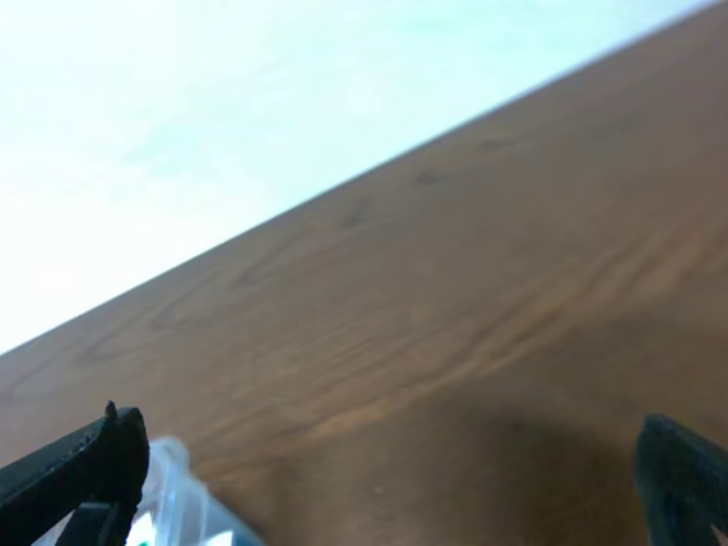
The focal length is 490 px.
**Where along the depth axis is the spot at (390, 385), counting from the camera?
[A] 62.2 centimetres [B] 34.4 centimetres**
[B] 34.4 centimetres

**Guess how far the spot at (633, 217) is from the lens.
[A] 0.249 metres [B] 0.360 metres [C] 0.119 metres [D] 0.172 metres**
[B] 0.360 metres

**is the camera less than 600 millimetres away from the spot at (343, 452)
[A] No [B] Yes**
[B] Yes

